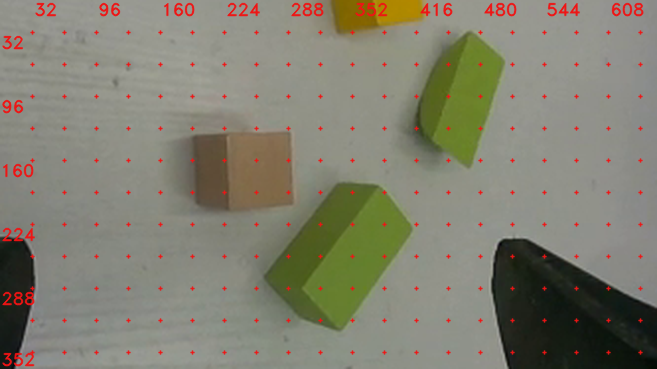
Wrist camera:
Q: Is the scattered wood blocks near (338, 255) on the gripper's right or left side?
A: right
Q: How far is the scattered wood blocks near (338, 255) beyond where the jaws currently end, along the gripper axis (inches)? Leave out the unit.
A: 3.0
